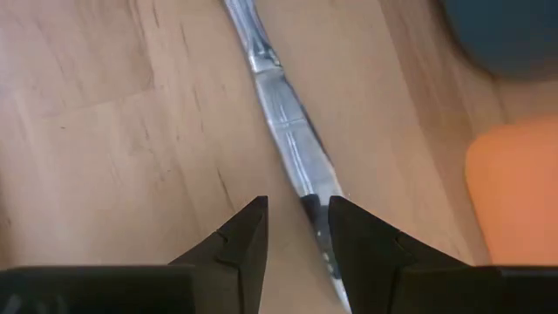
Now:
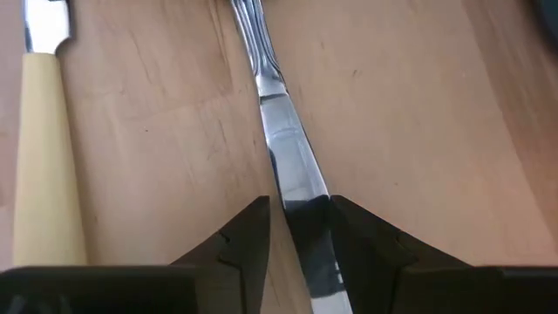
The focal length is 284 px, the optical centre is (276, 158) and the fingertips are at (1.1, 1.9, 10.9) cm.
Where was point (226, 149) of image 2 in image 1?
[149, 145]
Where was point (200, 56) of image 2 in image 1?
[118, 50]
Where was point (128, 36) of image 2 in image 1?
[36, 27]
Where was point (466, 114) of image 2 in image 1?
[381, 107]
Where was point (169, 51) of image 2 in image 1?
[85, 46]
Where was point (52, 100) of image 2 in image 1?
out of view
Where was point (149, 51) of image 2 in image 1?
[64, 47]
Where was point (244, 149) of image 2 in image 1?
[168, 145]
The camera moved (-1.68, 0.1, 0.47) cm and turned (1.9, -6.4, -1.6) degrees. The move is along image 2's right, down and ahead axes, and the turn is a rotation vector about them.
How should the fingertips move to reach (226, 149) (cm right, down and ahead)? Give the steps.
In image 1: (149, 145)
Lens distortion: small
Corrected for the turn = (149, 145) rotated by (-1.9, 6.4, 1.6) degrees = (186, 152)
Shift in x = 186 − 226 = -40 px
Pixels from centre = 186 − 276 = -90 px
Depth = (focal length × move right − pixels from centre × move ahead) / shift = (284 × (-1.68) − (-90) × 0.47) / (-40) = (-477.12 − (-42.3)) / (-40) = -434.82 / (-40) = 10.9 cm
Right of the camera = (x − centre x) × depth / focal length = (226 − 276) × 10.9 / 284 = -1.9 cm
Down from the camera = (y − centre y) × depth / focal length = (149 − 158) × 10.9 / 284 = -0.3 cm
Offset = (right, down, depth) − fingertips = (-1.9, -0.3, 10.9) − (1.1, 1.9, 10.9) = (-3.0, -2.2, 0.0) cm
Between the fingers? no
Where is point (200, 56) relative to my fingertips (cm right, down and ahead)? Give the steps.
In image 1: (118, 50)
Lens distortion: small
Corrected for the turn = (118, 50) rotated by (-1.9, 6.4, 1.6) degrees = (161, 62)
Shift in x = 161 − 200 = -39 px
Pixels from centre = 161 − 276 = -115 px
Depth = (focal length × move right − pixels from centre × move ahead) / shift = (284 × (-1.68) − (-115) × 0.47) / (-39) = (-477.12 − (-54.05)) / (-39) = -423.07 / (-39) = 10.8 cm
Right of the camera = (x − centre x) × depth / focal length = (200 − 276) × 10.8 / 284 = -2.9 cm
Down from the camera = (y − centre y) × depth / focal length = (56 − 158) × 10.8 / 284 = -3.9 cm
Offset = (right, down, depth) − fingertips = (-2.9, -3.9, 10.8) − (1.1, 1.9, 10.9) = (-4.0, -5.8, -0.1) cm
Between the fingers? no
